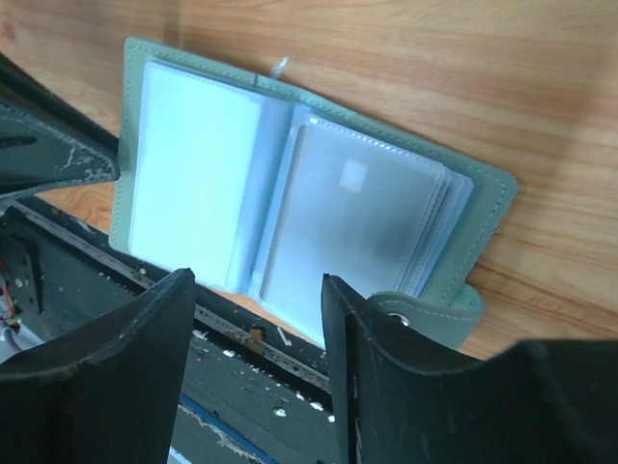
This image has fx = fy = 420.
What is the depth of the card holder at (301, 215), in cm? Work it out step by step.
Real size: about 15.3 cm
Edge pixels: (121, 138), (463, 278)
Apparent size = sqrt((463 - 121)^2 + (278 - 138)^2) = 370 px
Depth = focal length * real size / apparent size = 420 * 15.3 / 370 = 17.4 cm
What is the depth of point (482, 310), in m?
0.141
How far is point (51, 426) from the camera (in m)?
0.057
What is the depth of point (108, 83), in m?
0.226
